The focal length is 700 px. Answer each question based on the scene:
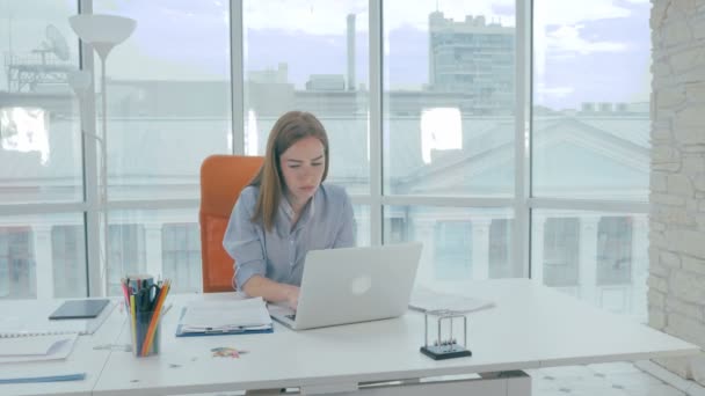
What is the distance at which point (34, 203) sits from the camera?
4.04m

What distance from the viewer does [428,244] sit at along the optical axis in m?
4.48

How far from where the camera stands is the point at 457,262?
4469 mm

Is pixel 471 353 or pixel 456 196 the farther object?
pixel 456 196

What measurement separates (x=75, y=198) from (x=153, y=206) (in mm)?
455

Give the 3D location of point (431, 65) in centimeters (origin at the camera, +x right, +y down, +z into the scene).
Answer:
(50, -84, 439)

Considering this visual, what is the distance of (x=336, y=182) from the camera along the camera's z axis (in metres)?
4.45

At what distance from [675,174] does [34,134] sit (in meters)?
3.45

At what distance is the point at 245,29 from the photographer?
424cm

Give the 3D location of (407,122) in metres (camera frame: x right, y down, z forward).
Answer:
(0.35, -0.48, 4.41)

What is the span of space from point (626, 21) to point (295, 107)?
1.98 m

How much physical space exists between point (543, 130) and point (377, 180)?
1052mm

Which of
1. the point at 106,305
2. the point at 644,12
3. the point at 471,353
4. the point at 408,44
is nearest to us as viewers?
the point at 471,353

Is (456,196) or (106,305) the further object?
(456,196)

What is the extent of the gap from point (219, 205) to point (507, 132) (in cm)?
238

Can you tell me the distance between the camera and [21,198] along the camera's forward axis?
4031 mm

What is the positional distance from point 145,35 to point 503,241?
2.53m

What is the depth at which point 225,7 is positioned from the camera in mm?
4211

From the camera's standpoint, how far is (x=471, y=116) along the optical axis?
4355 millimetres

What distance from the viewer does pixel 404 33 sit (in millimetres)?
4371

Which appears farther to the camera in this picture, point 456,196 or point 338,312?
point 456,196

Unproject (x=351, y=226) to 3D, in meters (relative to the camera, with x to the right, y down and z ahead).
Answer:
(0.00, 0.10, 2.37)

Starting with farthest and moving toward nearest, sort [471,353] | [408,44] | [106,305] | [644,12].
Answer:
[408,44], [644,12], [106,305], [471,353]
